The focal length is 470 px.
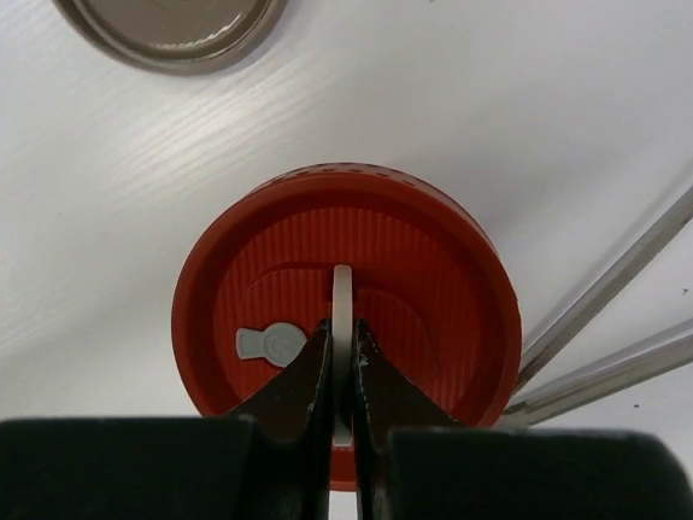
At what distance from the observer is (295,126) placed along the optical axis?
0.244 m

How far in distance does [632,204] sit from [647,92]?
0.057 meters

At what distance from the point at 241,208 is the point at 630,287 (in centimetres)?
22.5

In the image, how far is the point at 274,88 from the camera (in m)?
0.240

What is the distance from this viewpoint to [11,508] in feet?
0.099

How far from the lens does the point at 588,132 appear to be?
241 millimetres

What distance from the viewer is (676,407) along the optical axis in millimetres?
278

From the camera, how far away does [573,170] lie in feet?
0.807

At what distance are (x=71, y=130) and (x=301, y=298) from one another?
17.5 centimetres

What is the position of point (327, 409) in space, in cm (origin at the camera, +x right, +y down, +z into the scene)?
(-0.3, 2.6, 8.3)

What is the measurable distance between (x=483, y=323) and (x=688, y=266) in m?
0.172

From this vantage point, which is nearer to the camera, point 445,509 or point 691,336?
point 445,509

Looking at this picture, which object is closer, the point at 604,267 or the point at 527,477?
the point at 527,477

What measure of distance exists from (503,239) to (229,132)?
6.15 inches

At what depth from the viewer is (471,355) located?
16.7 cm

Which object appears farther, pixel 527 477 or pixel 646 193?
pixel 646 193

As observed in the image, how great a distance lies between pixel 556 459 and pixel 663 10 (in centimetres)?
27.4

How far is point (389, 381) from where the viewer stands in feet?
0.318

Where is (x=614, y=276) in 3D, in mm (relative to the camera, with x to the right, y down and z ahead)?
(148, 9, 258)

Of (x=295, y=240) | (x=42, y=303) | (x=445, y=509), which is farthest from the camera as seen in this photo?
(x=42, y=303)

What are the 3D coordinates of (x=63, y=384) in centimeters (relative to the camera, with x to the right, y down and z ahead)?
(-17.1, 7.5, 28.4)

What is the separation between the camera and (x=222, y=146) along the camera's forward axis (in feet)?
0.812

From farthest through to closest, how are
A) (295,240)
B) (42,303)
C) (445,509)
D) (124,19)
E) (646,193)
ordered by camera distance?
(42,303)
(646,193)
(124,19)
(295,240)
(445,509)
